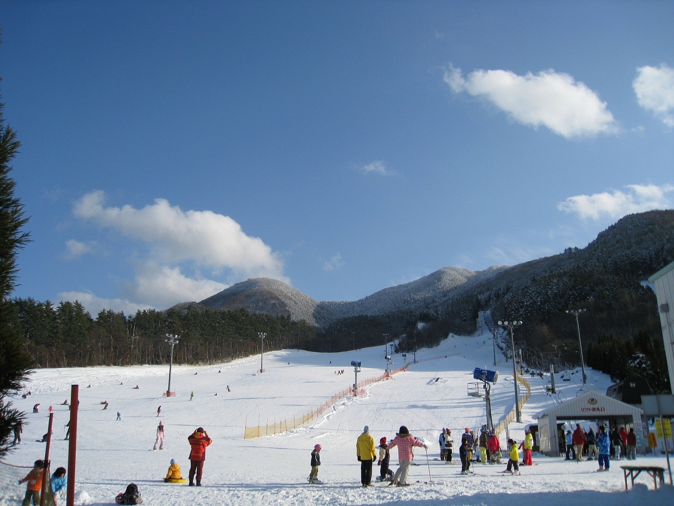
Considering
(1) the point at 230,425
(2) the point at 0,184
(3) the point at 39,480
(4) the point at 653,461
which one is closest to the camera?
(2) the point at 0,184

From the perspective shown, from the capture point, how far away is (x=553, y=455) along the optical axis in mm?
19234

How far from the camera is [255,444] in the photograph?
870 inches

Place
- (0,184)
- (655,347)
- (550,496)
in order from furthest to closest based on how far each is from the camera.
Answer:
1. (655,347)
2. (550,496)
3. (0,184)

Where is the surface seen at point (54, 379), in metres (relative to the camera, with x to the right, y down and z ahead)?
(-34.71, 15.56, 57.88)

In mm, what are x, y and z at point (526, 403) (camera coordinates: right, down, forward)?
(13444, 10644, 33375)

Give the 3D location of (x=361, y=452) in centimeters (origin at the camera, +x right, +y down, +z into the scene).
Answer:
(56, 452, 1068)

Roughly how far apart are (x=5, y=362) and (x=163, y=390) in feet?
165

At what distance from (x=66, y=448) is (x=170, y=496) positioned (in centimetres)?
1429

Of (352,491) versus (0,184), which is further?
(352,491)

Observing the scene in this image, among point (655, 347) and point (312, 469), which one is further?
point (655, 347)

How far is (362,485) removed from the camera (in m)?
10.8

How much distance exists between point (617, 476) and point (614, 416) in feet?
36.0

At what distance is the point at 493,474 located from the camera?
13.5 meters

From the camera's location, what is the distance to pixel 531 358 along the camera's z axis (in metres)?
71.5

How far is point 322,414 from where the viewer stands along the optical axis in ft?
105

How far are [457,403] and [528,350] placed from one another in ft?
165

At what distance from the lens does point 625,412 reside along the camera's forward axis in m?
20.1

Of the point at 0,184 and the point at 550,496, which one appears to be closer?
the point at 0,184

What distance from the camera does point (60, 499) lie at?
8594 millimetres

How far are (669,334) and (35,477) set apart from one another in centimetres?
1362

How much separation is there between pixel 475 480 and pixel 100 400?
42443 mm

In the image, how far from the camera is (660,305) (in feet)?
38.9
